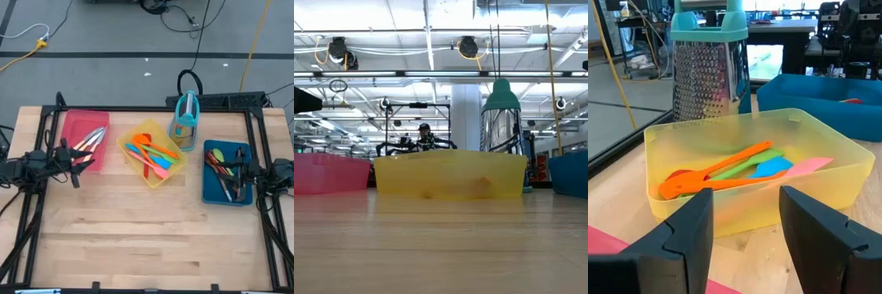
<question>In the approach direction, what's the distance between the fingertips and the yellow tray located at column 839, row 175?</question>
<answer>The fingertips would draw level with the yellow tray located at column 839, row 175 after a forward move of 6.2 inches.</answer>
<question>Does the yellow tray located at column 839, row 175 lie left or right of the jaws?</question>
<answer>In this image, the yellow tray located at column 839, row 175 sits on the gripper's right.</answer>
